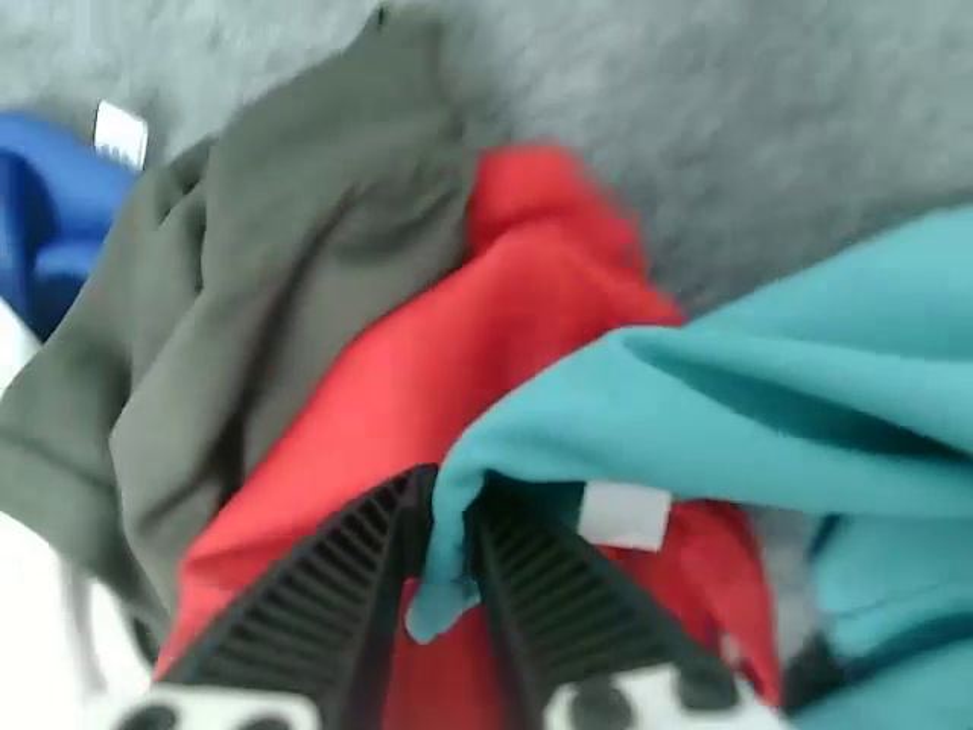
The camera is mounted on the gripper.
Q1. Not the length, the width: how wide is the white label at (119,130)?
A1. 0.6 in.

